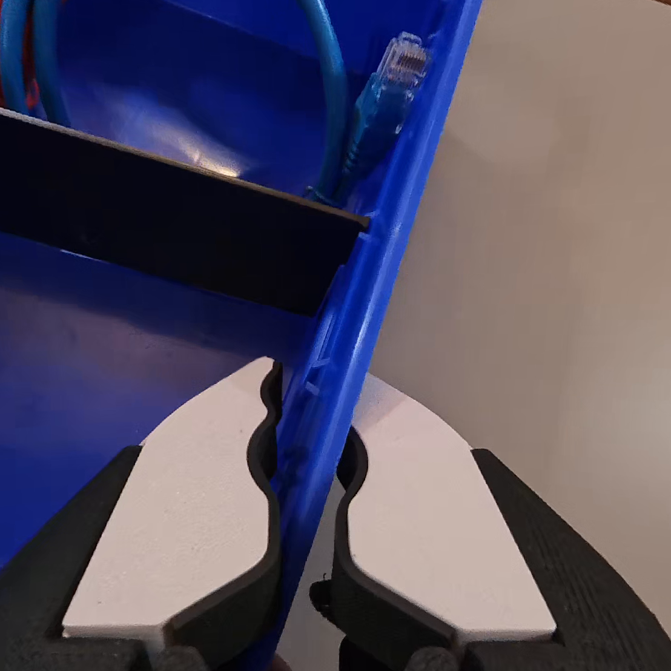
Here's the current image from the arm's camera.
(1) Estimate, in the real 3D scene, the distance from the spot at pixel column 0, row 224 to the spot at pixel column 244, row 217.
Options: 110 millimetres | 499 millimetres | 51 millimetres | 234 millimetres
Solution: 110 millimetres
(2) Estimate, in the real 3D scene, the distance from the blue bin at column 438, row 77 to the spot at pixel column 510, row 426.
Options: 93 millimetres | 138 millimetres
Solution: 138 millimetres
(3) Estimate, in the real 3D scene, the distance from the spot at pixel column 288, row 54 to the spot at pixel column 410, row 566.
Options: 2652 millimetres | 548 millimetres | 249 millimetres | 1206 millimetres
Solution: 249 millimetres
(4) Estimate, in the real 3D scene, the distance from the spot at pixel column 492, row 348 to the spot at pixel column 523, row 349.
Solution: 15 millimetres
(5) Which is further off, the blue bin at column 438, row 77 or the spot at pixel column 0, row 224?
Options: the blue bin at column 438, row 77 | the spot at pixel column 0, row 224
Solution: the spot at pixel column 0, row 224
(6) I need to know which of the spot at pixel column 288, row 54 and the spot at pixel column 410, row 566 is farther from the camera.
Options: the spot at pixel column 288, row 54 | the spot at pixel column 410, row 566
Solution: the spot at pixel column 288, row 54
